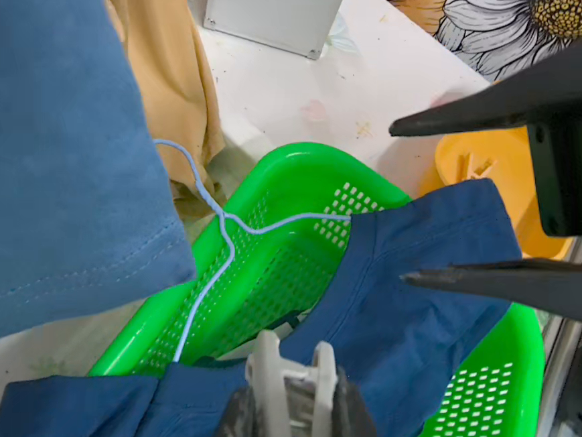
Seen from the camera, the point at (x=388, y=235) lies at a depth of 36.9 cm.
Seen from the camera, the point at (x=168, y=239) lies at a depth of 14.3 cm.
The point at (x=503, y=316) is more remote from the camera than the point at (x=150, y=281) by 23.2 cm.
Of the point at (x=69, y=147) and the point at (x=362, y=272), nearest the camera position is the point at (x=69, y=147).
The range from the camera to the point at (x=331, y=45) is 61.5 cm.
